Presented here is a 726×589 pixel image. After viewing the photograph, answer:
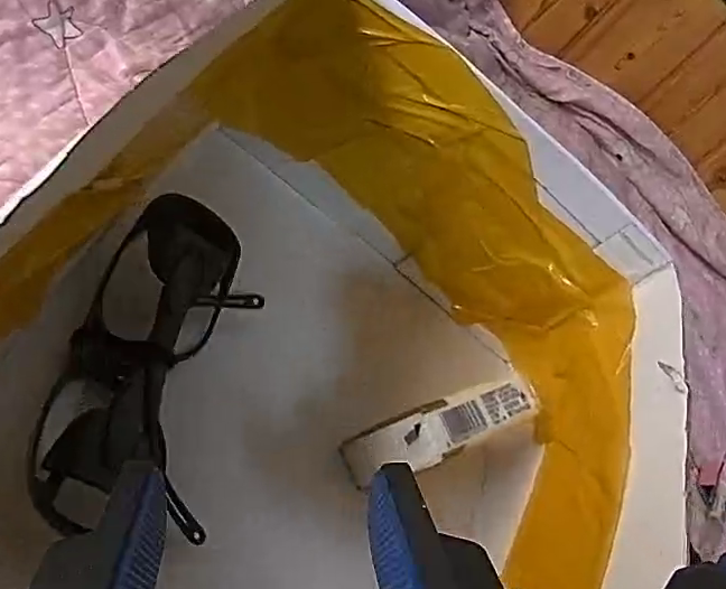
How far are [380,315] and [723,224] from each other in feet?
1.65

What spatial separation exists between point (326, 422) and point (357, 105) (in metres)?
0.15

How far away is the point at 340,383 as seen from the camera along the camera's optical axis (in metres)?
0.31

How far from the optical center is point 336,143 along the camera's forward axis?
340 millimetres

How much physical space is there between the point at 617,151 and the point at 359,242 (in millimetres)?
394

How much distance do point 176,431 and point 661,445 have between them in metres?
0.19

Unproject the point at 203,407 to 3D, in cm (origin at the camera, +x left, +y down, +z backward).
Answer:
(6.3, 4.5, -26.5)

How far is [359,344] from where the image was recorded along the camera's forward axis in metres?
0.33

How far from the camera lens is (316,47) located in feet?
1.01

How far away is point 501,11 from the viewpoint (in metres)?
0.63

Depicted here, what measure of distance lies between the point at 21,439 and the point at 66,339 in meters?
0.04

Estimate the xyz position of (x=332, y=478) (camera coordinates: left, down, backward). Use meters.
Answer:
(0.012, 0.078, -0.285)

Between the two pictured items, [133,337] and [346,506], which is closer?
[133,337]

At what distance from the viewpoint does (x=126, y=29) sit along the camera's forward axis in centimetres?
33.5

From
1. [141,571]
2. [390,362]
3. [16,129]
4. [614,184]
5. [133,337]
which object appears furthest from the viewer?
[614,184]

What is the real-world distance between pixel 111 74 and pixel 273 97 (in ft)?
0.28

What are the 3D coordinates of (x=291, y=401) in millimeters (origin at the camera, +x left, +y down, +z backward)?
(30, 46, -293)

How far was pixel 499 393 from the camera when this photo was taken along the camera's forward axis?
29.5 centimetres

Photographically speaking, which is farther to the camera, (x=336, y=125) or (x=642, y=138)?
(x=642, y=138)

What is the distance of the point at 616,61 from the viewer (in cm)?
62.6

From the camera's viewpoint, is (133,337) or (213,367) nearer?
(133,337)

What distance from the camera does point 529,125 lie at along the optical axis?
0.993ft

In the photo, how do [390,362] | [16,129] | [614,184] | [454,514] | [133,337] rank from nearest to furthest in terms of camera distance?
[133,337] → [16,129] → [454,514] → [390,362] → [614,184]
